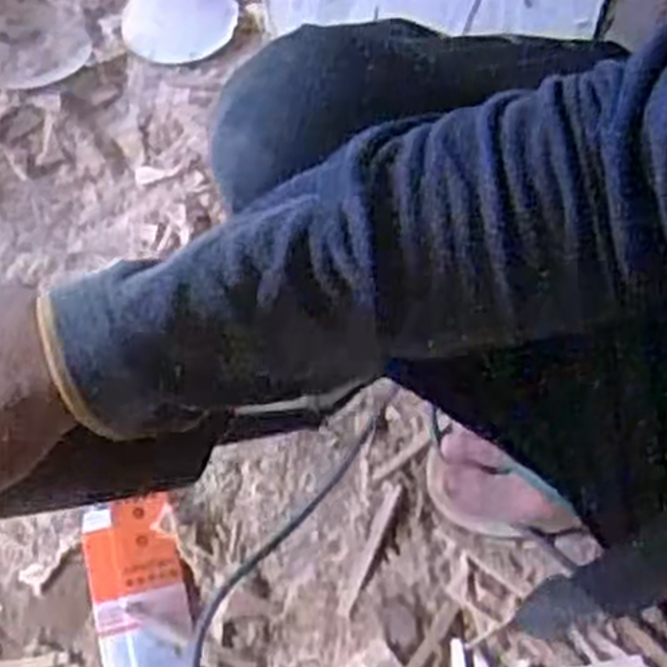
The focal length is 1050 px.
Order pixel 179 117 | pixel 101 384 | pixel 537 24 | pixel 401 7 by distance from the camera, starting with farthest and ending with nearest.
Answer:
pixel 179 117
pixel 401 7
pixel 537 24
pixel 101 384

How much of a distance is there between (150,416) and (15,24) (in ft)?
1.916

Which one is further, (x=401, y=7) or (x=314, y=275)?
(x=401, y=7)

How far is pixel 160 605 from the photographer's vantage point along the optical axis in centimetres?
68.7

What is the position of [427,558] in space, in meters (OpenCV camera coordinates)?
(0.062, 0.147, 0.710)

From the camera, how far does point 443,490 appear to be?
0.720 metres

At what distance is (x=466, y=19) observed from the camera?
2.270ft

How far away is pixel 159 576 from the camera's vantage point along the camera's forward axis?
692mm

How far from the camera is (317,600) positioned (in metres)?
0.700

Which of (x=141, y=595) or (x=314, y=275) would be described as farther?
(x=141, y=595)

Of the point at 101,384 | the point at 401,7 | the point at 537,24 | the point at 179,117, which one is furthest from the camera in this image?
the point at 179,117

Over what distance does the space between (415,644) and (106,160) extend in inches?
16.32

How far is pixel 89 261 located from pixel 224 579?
248 mm

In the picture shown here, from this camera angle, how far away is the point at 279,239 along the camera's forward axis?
0.367 meters

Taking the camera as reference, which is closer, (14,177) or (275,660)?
(275,660)

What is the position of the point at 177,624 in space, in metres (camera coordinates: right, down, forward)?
(-0.099, 0.183, 0.685)

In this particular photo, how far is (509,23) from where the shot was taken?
671 mm

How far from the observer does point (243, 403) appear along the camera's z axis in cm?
39.6

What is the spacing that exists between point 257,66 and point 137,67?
0.433 m

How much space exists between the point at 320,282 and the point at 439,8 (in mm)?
397

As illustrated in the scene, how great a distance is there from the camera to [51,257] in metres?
0.773

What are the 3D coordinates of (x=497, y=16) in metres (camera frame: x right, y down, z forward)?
(0.107, -0.206, 0.671)

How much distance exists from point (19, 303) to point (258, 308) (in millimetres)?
81
